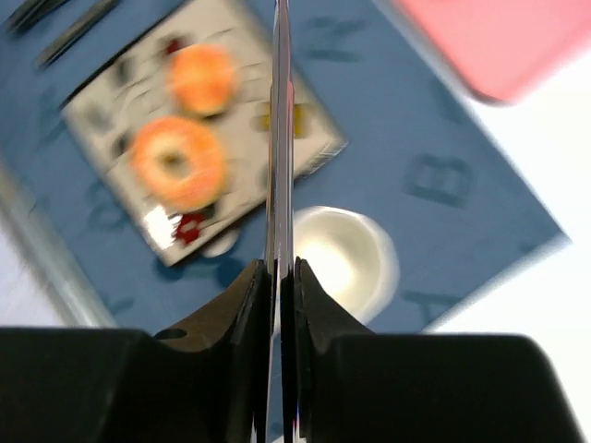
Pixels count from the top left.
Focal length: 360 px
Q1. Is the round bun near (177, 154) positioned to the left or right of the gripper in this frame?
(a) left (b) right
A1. a

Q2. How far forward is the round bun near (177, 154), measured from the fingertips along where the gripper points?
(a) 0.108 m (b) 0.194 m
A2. b

